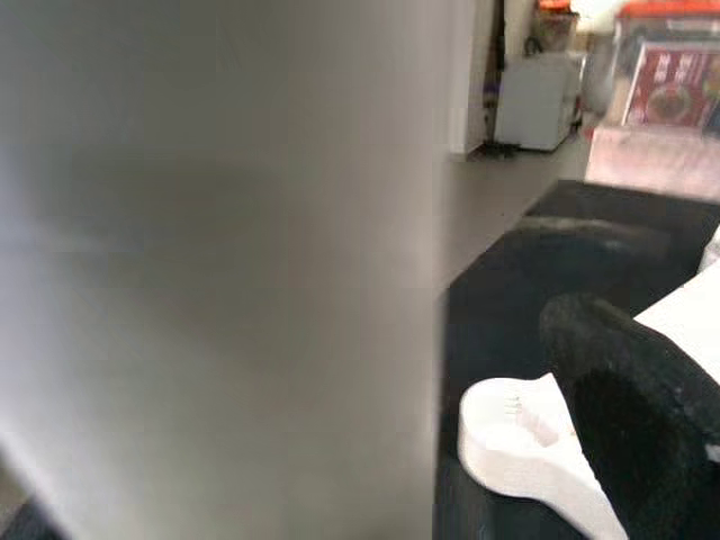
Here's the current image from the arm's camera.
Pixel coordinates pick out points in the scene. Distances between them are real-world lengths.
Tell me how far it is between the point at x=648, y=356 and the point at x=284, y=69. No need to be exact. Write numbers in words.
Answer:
eight centimetres
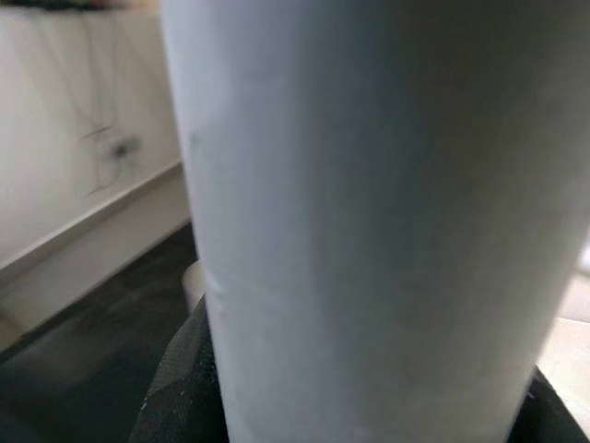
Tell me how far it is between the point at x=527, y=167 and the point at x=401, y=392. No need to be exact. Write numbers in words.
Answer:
four centimetres
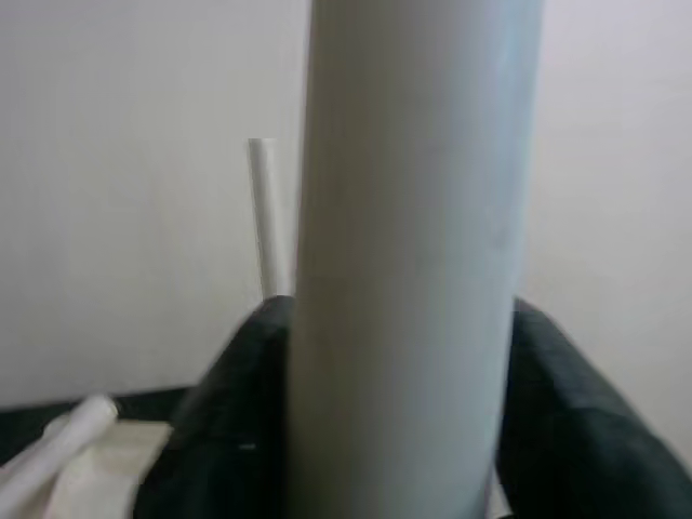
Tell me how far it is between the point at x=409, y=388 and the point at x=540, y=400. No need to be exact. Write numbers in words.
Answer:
two centimetres
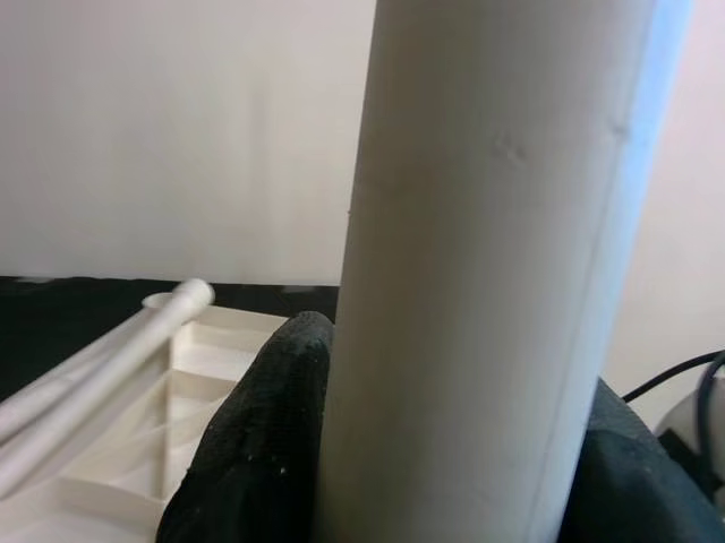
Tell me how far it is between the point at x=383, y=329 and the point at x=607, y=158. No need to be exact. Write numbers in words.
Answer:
three centimetres
